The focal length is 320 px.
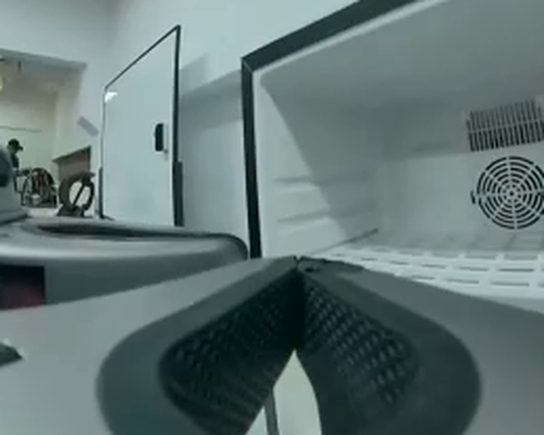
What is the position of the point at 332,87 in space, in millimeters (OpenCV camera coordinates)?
(62, -128, 297)

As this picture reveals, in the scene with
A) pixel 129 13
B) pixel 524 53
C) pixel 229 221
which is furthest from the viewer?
pixel 129 13

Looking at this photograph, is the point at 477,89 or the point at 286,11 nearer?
the point at 477,89

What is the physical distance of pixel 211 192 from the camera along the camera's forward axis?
137.6 cm

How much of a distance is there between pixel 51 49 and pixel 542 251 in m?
3.278

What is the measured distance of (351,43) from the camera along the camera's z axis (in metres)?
0.203

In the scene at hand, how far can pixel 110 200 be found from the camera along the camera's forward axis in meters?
1.832

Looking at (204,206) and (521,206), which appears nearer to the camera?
(521,206)

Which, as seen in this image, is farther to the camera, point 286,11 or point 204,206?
point 204,206

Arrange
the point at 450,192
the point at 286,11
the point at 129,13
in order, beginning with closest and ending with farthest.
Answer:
the point at 450,192
the point at 286,11
the point at 129,13

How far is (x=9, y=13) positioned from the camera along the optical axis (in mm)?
1930

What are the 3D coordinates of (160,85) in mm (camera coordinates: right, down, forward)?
(-473, -518, 1200)

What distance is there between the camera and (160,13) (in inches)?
59.91

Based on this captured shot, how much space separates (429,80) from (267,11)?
2.738 feet

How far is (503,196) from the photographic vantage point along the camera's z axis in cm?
29.9

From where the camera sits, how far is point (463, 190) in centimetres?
34.0

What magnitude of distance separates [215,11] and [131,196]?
3.148 ft

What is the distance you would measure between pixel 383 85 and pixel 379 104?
6.8 cm

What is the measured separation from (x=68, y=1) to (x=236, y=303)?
3396 mm

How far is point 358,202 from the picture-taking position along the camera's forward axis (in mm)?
388

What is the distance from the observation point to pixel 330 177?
352 mm

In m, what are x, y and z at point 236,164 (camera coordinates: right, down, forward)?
(-0.139, -0.196, 1.222)

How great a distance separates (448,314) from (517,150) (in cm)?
31.2
